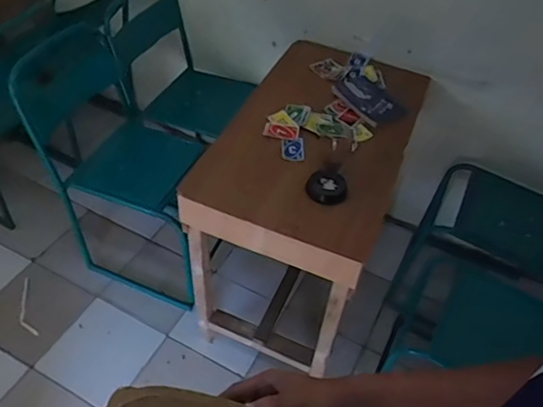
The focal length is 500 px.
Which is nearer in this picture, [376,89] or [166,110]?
[376,89]

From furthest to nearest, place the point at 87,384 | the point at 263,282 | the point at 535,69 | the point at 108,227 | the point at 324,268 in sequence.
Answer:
the point at 108,227
the point at 263,282
the point at 87,384
the point at 535,69
the point at 324,268

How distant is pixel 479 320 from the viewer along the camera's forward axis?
1.42 m

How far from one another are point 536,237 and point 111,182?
1.31 m

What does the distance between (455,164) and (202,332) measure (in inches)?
39.32

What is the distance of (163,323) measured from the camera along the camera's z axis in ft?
5.48

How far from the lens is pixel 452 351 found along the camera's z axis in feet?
4.64

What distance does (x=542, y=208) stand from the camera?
5.208 ft

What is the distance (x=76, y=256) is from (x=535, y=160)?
158.1cm

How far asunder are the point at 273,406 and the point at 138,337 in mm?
1267

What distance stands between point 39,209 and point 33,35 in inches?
24.93

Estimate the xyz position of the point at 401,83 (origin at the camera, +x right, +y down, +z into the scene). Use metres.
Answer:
(0.391, -0.361, 1.509)

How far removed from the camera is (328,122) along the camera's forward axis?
1.38m

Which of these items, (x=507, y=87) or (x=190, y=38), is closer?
(x=507, y=87)

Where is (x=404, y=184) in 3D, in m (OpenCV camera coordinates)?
(0.483, -0.068, 1.822)

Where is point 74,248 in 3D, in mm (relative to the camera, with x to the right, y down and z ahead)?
(-706, 161, 1796)

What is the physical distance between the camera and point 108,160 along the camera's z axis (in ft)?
5.14

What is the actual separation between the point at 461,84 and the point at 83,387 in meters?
1.47

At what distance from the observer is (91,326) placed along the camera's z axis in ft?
5.44

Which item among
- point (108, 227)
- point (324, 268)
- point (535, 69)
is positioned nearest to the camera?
point (324, 268)

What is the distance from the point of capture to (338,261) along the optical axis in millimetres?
1114

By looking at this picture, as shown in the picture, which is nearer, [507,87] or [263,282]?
[507,87]

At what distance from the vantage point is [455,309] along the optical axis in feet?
4.76
